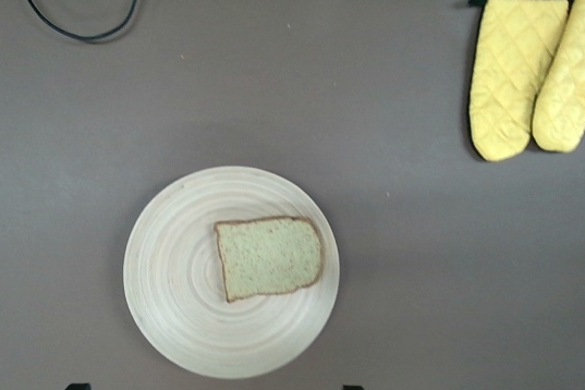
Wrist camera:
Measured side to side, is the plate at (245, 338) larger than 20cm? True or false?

true

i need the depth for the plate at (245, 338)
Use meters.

0.620

